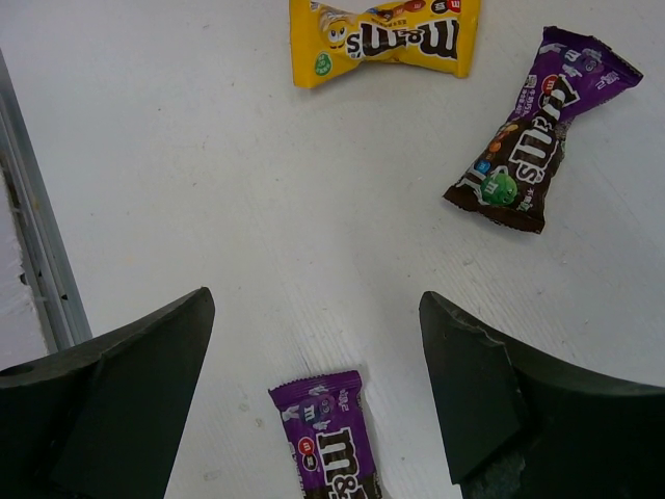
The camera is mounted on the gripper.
From where the picture was taken, the spot at [596, 320] is about 9.5 in away.
The 3D distance between the spot at [596, 320] and the spot at [60, 167] comes to 17.5 in.
Between the yellow packet at pixel [383, 36] and the dark purple packet at pixel [535, 129], the one lying at greater depth is the yellow packet.
The image puts the spot at [60, 167] at a depth of 14.6 in.
The spot at [293, 479] is at a depth of 10.7 in.
